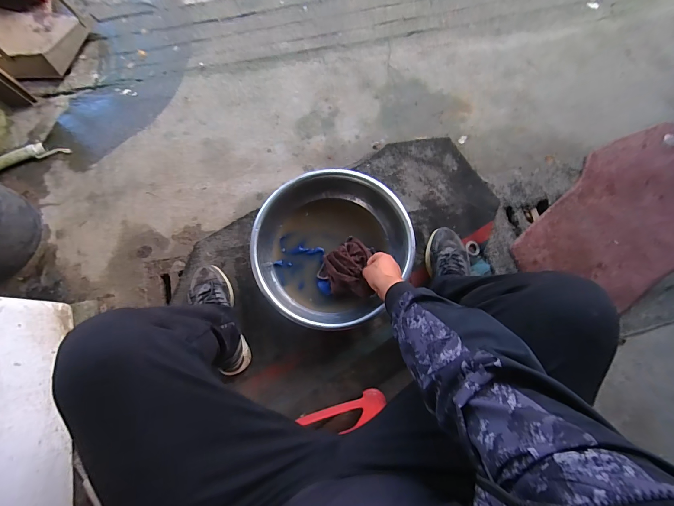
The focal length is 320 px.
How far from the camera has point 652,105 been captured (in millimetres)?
1082

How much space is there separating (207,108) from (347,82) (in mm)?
469

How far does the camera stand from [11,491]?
0.601m

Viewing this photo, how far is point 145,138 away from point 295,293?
0.690 meters

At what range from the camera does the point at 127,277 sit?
3.011 feet

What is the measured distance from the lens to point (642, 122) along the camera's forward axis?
42.13 inches

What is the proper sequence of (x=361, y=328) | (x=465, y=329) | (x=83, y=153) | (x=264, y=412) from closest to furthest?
1. (x=465, y=329)
2. (x=264, y=412)
3. (x=361, y=328)
4. (x=83, y=153)

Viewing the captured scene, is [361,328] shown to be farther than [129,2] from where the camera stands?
No

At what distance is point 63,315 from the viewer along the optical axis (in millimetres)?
816

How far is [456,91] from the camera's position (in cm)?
109.2

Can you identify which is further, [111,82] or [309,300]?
[111,82]

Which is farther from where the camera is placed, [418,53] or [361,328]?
[418,53]

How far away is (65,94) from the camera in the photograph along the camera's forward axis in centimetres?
105.3

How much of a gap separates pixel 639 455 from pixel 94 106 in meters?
1.416

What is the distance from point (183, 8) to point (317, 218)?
97.4cm

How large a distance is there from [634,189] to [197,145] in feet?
4.557

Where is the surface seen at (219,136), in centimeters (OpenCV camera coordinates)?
(-37.1, -37.0, 102.2)

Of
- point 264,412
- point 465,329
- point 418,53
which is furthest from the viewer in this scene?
point 418,53

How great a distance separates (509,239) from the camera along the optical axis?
3.180ft

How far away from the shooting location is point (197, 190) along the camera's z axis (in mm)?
971

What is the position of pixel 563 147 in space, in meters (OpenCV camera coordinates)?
(0.738, -0.341, 1.048)

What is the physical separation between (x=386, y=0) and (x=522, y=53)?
529 millimetres

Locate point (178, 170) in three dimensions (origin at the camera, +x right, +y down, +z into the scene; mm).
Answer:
(-483, -253, 985)
